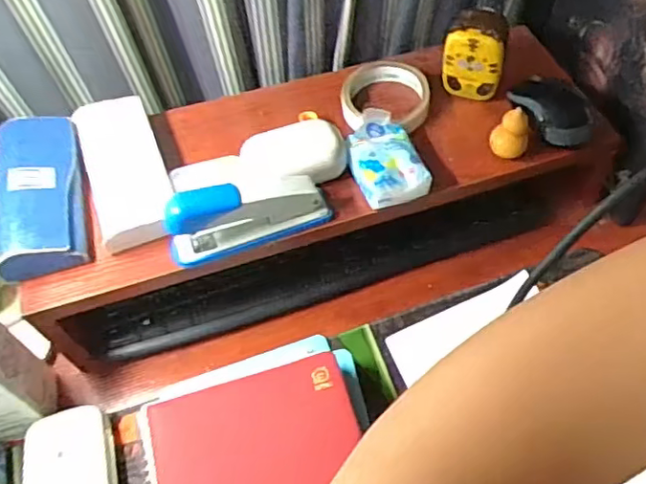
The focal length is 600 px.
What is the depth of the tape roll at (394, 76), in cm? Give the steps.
Opposite edges: (340, 96), (430, 96)
Actual size ≈ 8.6 cm
Size in the image = 430 - 340 = 90 px
Distance from the camera = focal length * actual size / size in the image = 600 * 8.6 / 90 = 57.3 cm
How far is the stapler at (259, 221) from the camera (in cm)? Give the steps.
Opposite edges: (167, 234), (324, 197)
Actual size ≈ 13.0 cm
Size in the image = sqrt((324 - 167)^2 + (234 - 197)^2) = 161 px
Distance from the camera = focal length * actual size / size in the image = 600 * 13.0 / 161 = 48.4 cm
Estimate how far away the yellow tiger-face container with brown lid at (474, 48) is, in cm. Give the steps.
Opposite edges: (474, 7), (474, 100)
Actual size ≈ 8.8 cm
Size in the image = 100 - 7 = 93 px
Distance from the camera = focal length * actual size / size in the image = 600 * 8.8 / 93 = 56.8 cm
